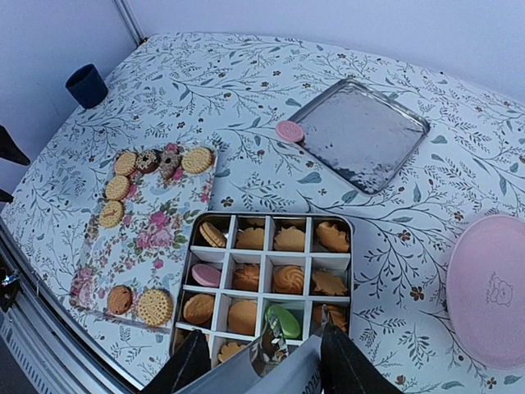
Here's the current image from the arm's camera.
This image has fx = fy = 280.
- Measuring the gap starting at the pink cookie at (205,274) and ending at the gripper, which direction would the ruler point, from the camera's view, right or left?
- right
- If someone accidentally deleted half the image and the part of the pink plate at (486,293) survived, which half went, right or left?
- left
